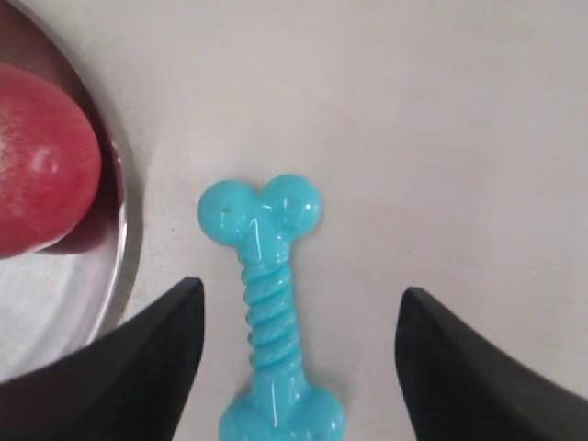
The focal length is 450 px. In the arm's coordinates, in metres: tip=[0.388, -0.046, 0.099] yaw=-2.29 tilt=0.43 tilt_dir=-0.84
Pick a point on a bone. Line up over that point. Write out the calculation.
Bone: pixel (267, 304)
Where the gripper would land: (280, 287)
Error right in the picture ≈ -0.005 m
Error up in the picture ≈ -0.008 m
Picture right, in the arm's axes = (cos(yaw), sin(yaw)) = (cos(-2.29), sin(-2.29)) = (-0.659, -0.752)
Picture up, in the arm's axes = (-sin(yaw), cos(yaw)) = (0.752, -0.659)
Move = error right · picture right + error up · picture up = -0.005 · (-0.659, -0.752) + (-0.008) · (0.752, -0.659) = (-0.003, 0.009) m
New position = tip + move = (0.388, -0.046) + (-0.003, 0.009) = (0.385, -0.037) m
Distance to move = √((-0.003)² + 0.009²) = 0.009 m
Lined up already (within 0.02 m)? 0.009 < 0.02, so yes
